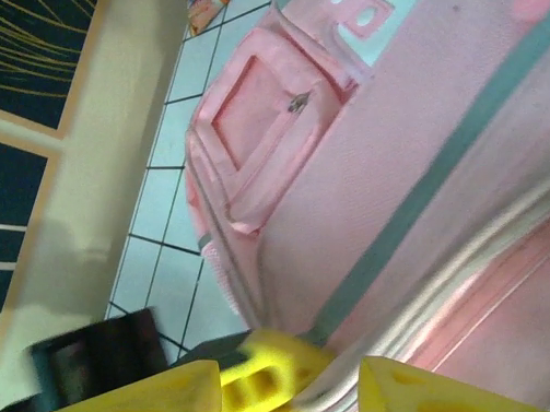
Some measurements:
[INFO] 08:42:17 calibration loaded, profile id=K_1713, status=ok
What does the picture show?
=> A yellow gripper is close to a large pink bag with grey-green trim, with white tiles and a beige surface behind it.
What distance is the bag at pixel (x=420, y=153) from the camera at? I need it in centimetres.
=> 19.0 centimetres
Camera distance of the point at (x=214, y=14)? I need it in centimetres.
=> 58.9 centimetres
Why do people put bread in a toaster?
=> To brown it and make it warm and crisp.
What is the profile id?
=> K_1713
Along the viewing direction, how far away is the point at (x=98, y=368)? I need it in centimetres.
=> 16.3 centimetres
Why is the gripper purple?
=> It isn't purple; the gripper is yellow.
